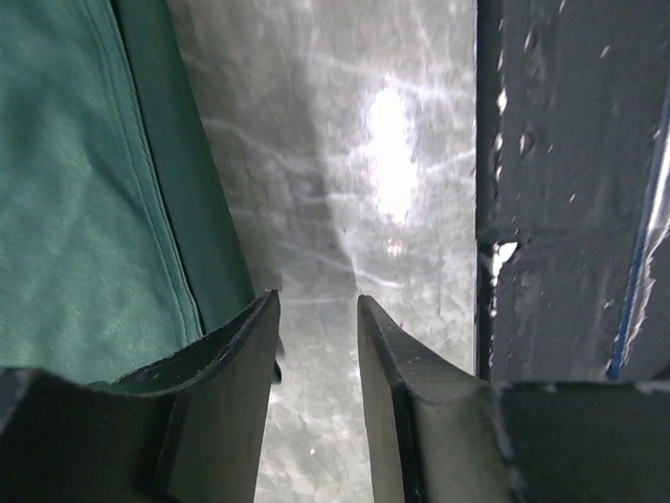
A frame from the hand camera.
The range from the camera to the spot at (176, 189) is 0.132 m.
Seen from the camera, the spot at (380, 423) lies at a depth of 0.081 m.
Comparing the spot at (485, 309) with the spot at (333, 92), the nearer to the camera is the spot at (333, 92).
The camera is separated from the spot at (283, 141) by 0.135 m.
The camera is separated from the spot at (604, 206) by 0.156 m.
